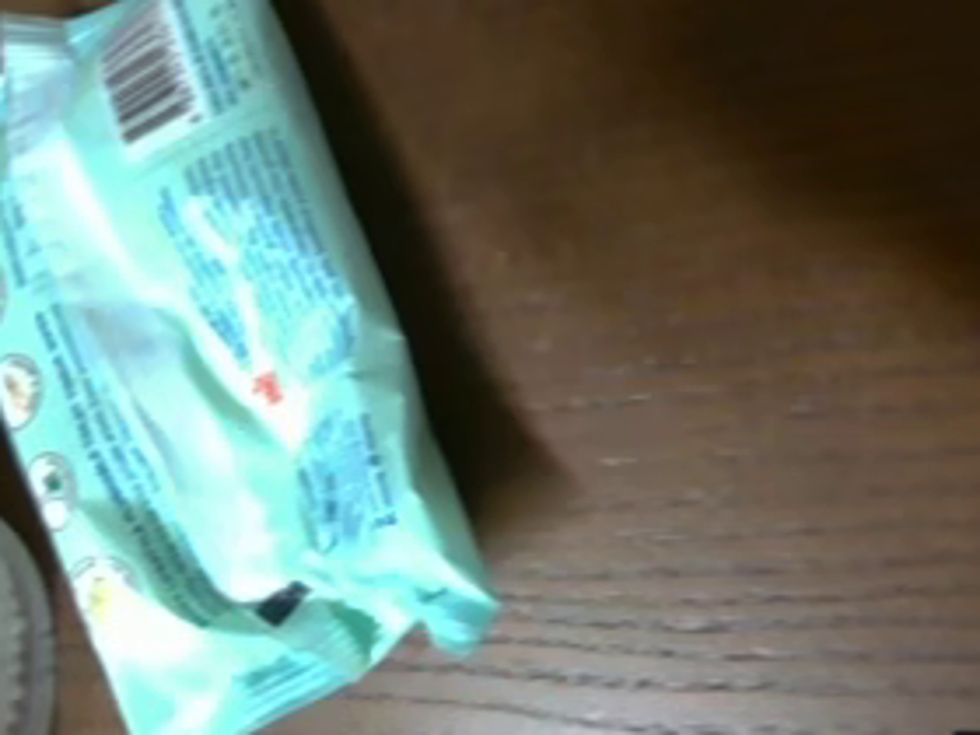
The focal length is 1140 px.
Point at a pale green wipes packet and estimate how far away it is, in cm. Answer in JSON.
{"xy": [183, 323], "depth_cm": 18.3}
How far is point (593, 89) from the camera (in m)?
0.176
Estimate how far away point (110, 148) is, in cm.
18.4
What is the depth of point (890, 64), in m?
0.159
